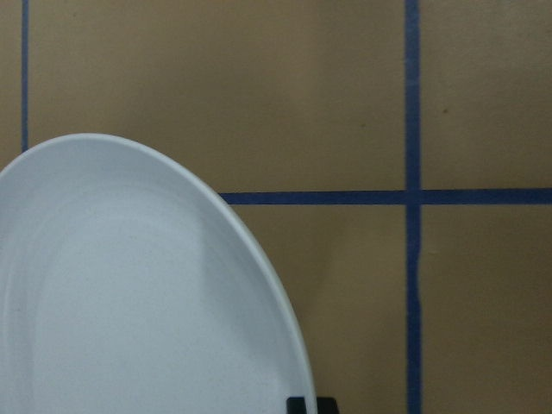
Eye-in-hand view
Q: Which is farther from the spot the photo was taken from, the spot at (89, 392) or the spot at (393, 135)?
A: spot at (393, 135)
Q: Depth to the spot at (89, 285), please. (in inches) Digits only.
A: 7.8
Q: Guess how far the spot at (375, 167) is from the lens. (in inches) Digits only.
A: 11.2
